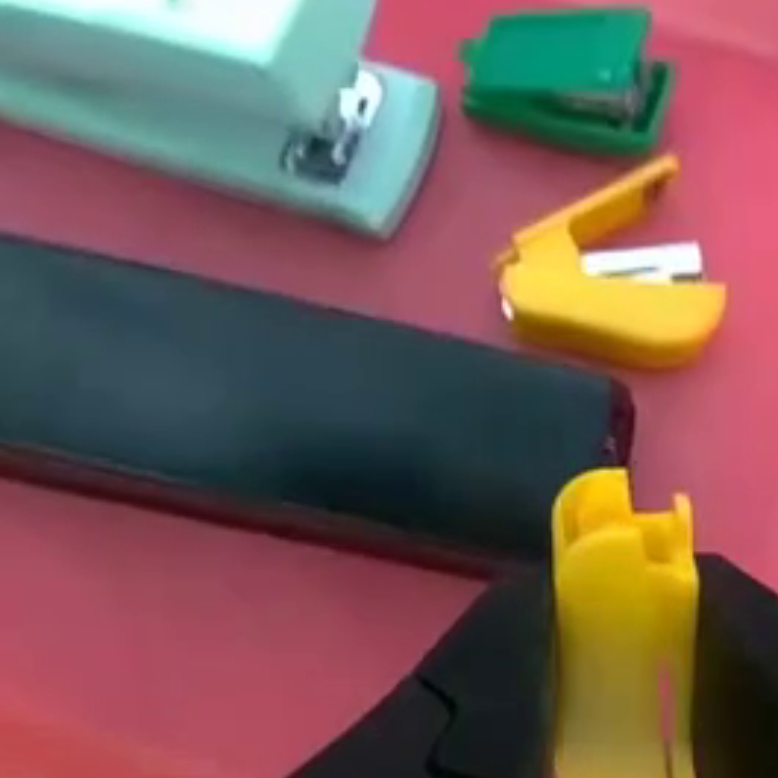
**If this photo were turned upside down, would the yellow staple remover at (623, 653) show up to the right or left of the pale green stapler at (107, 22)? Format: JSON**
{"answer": "left"}

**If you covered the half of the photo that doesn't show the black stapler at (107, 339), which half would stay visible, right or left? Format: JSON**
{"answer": "left"}

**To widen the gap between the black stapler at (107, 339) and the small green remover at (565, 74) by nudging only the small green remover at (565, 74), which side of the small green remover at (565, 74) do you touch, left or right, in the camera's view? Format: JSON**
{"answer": "left"}

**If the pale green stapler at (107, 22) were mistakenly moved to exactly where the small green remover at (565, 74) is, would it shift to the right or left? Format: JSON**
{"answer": "right"}

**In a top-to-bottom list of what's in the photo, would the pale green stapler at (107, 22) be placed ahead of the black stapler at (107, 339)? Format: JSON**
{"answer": "yes"}

